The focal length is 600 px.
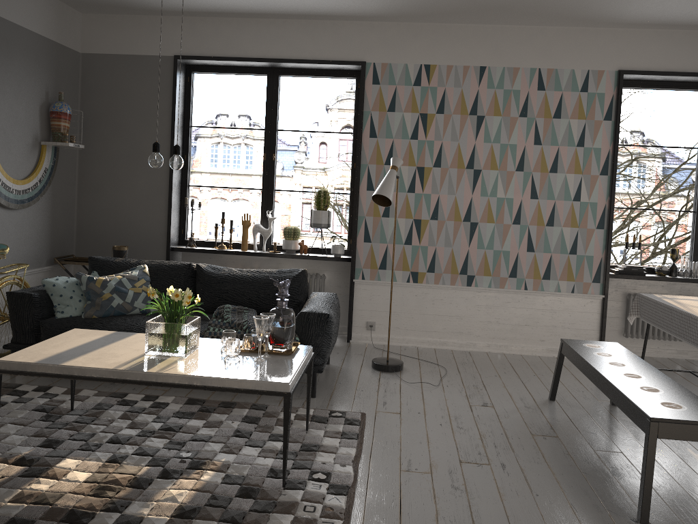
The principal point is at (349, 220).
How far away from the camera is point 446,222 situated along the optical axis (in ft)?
18.4

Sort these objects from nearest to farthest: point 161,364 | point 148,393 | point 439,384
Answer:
point 161,364 < point 148,393 < point 439,384

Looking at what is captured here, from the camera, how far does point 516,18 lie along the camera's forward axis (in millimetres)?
5257

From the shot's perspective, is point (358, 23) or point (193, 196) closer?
point (358, 23)

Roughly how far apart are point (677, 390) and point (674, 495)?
20.1 inches

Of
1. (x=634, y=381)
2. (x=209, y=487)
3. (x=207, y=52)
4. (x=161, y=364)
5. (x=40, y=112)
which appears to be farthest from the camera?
(x=207, y=52)

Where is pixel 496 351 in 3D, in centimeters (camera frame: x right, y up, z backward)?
(136, -121, -558)

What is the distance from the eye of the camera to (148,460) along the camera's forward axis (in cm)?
300

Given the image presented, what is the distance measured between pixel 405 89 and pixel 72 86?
10.3ft

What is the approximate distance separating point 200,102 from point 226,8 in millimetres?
33322

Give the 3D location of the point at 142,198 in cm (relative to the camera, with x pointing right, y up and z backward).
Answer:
(-201, 22, -585)

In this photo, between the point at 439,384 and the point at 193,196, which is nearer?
the point at 439,384

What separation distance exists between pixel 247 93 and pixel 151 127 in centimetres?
3222

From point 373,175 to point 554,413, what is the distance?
2.62 metres

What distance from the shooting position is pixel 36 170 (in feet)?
17.0

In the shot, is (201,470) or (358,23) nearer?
(201,470)

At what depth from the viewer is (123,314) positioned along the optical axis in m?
4.44

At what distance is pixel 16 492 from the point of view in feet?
8.59

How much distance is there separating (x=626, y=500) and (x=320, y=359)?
1999 millimetres

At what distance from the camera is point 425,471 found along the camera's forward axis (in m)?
3.08

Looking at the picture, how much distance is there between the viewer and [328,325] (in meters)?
4.10

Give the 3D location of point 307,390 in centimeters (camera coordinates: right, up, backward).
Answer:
(-24, -97, -346)

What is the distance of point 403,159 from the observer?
561 centimetres
